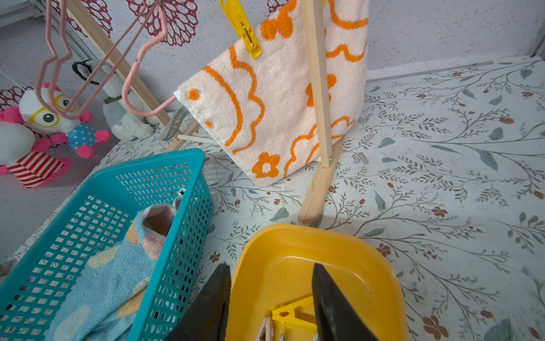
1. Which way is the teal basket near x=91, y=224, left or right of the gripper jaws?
left
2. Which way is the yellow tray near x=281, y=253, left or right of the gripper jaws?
right
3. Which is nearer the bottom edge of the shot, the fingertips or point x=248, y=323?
point x=248, y=323
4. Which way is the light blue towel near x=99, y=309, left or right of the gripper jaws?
left
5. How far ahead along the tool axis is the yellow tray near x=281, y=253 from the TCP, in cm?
12.5
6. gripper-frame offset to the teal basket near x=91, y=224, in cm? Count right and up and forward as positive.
[-33.1, -15.6, 20.3]
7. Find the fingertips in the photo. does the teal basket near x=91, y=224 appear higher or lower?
higher
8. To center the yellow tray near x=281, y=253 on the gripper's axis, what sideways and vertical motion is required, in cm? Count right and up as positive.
[1.3, -13.2]
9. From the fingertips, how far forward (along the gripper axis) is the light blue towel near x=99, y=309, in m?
0.062
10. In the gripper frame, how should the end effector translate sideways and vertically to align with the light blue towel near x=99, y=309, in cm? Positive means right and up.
[-19.6, -14.5]
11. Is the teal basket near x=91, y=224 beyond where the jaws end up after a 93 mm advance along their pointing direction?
yes
